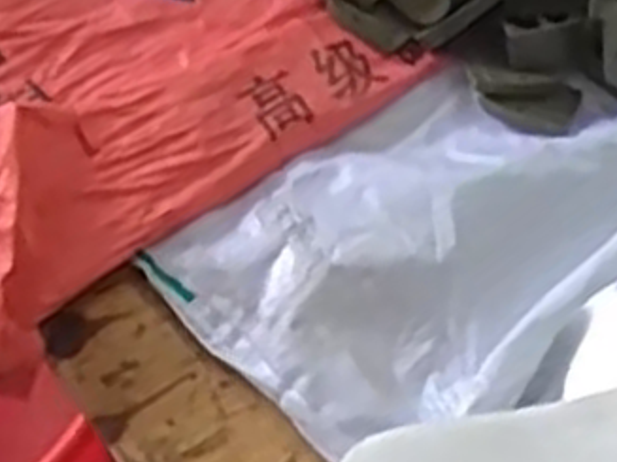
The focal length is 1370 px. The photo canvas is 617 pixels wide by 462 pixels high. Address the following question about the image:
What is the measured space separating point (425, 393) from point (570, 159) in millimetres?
162

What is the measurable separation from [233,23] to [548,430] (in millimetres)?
350

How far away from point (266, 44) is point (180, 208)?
0.121 metres

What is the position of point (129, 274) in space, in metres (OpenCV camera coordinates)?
(-0.102, 0.025, 0.786)

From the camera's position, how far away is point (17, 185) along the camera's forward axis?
761mm

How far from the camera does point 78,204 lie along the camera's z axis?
78.3cm

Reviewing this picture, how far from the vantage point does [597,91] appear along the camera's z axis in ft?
2.788

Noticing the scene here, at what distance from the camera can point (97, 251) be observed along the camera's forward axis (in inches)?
30.43

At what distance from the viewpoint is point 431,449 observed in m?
0.654

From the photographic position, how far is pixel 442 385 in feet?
2.496

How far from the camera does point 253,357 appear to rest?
75.5cm

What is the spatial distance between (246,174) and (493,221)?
146mm

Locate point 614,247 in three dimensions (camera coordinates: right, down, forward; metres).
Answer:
(0.169, 0.009, 0.756)

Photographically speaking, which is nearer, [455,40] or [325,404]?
[325,404]

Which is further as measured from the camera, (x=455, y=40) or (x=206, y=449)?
(x=455, y=40)

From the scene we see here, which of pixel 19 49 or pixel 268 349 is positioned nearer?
pixel 268 349

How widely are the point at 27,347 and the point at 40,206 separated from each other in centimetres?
8.5

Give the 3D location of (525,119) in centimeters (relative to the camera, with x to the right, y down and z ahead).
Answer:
(13.3, -6.8, 83.4)

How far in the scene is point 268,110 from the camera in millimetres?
812

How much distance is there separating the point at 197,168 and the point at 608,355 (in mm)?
259

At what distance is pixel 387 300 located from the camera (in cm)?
75.8
